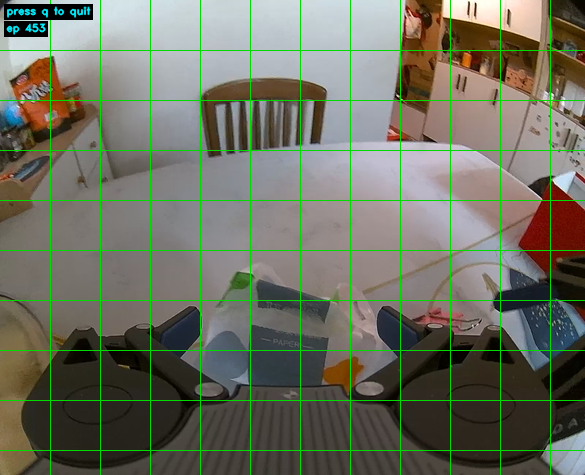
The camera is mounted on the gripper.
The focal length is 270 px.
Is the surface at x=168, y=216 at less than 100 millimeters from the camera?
No.
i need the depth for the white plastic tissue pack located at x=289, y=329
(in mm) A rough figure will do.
153 millimeters.
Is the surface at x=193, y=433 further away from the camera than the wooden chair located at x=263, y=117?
No.
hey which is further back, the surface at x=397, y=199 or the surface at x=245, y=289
The surface at x=397, y=199.
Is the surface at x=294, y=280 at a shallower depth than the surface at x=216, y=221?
Yes.
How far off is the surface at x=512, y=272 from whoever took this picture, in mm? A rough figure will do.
255 millimeters.
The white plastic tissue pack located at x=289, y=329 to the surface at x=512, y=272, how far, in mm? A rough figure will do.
295 millimeters.
